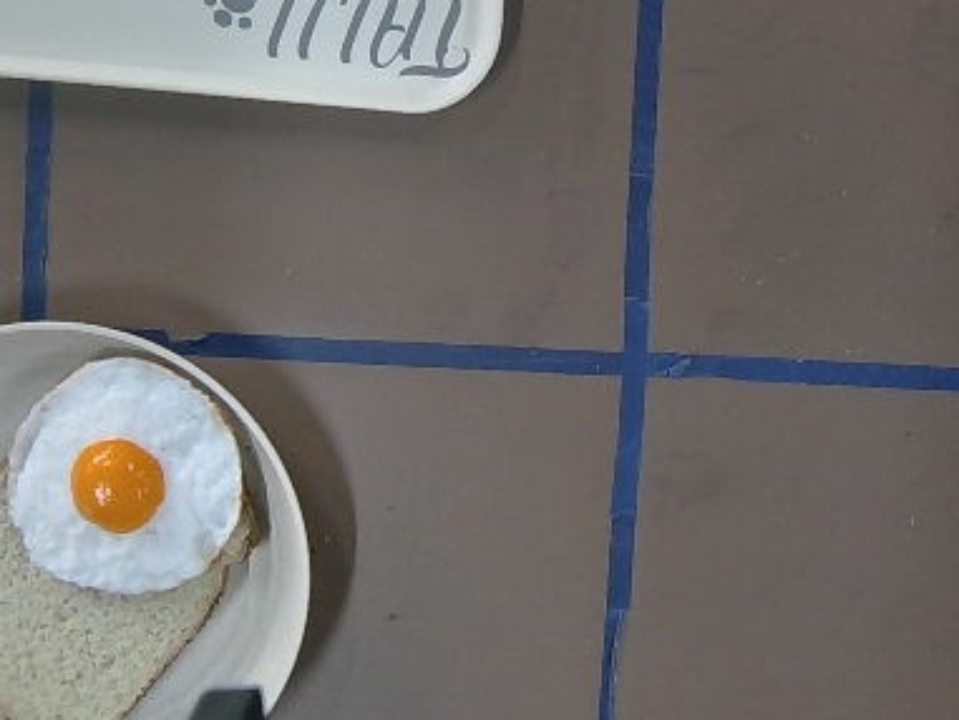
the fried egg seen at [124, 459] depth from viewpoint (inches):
17.5
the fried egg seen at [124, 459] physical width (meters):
0.090
